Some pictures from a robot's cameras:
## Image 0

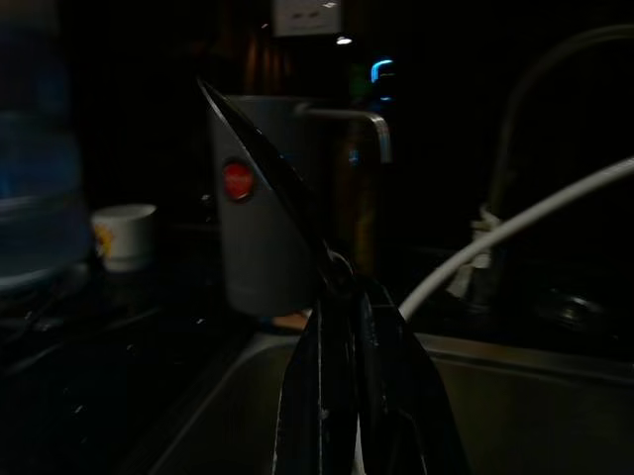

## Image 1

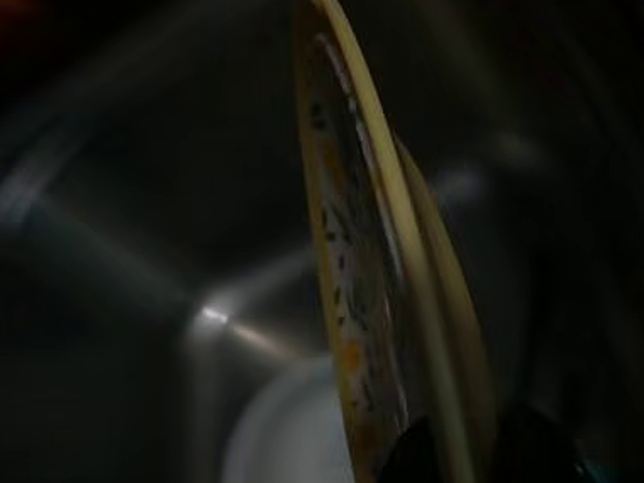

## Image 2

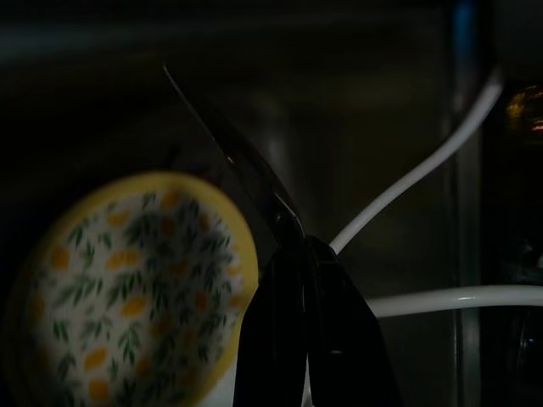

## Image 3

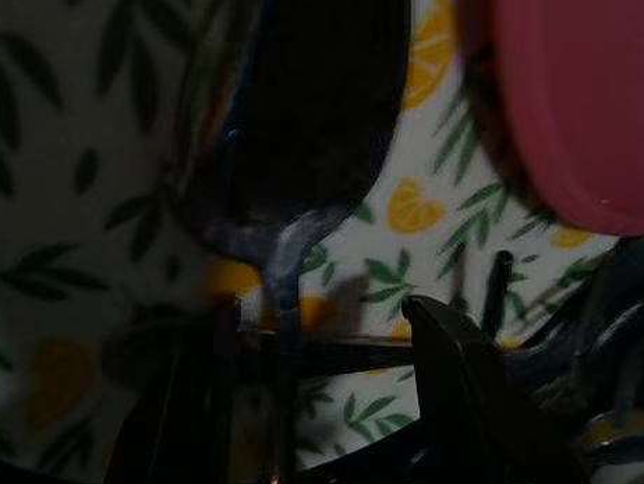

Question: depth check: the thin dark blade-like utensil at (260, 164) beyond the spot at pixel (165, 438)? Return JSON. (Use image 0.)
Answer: {"result": false}

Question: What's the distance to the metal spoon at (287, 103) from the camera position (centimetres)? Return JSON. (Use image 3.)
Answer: {"result_cm": 9.4}

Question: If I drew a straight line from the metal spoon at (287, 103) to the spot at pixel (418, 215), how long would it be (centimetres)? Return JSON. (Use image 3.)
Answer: {"result_cm": 5.2}

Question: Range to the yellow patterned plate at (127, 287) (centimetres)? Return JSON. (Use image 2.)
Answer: {"result_cm": 25.0}

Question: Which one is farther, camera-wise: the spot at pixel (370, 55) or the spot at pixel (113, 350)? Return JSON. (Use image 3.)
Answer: {"result": "spot at pixel (113, 350)"}

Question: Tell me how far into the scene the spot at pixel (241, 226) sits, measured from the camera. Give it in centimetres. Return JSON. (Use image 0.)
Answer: {"result_cm": 43.5}

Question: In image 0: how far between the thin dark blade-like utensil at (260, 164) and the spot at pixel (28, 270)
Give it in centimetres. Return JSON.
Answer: {"result_cm": 53.9}

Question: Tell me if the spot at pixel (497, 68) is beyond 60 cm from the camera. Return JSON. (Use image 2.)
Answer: {"result": false}

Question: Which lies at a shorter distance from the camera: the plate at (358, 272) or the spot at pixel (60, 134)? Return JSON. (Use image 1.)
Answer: {"result": "plate at (358, 272)"}

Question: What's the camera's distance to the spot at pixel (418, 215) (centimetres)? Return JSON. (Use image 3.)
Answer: {"result_cm": 13.5}

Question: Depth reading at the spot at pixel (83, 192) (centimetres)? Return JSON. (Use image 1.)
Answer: {"result_cm": 47.6}

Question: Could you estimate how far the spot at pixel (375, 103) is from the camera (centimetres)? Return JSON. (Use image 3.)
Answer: {"result_cm": 9.9}

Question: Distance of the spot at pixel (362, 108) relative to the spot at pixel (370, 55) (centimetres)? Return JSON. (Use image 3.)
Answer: {"result_cm": 1.0}

